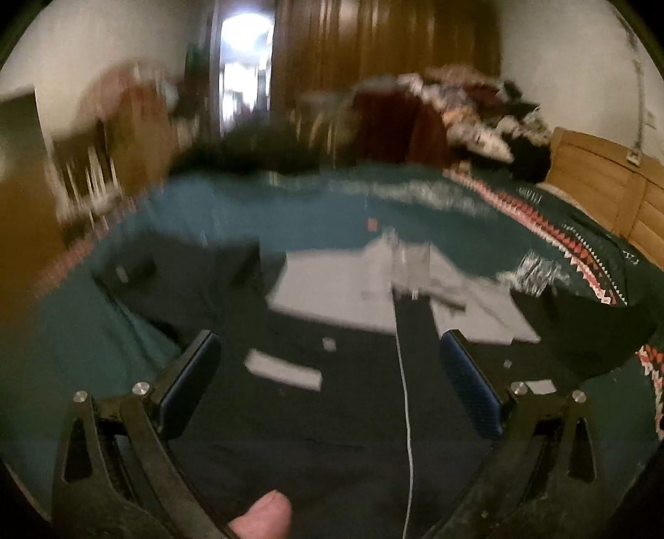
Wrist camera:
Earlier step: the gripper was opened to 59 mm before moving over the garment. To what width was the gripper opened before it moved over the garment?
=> 59 mm
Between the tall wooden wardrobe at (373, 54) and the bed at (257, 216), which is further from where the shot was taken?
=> tall wooden wardrobe
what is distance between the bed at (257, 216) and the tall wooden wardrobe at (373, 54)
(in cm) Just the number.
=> 176.4
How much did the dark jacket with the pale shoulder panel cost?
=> Can't tell from the photo
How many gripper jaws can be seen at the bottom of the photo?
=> Two
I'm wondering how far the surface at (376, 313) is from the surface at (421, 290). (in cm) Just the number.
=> 10.1
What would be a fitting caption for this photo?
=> A gripper above a jacket laid out on a bed
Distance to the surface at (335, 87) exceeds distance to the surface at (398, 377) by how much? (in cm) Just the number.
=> 131.8
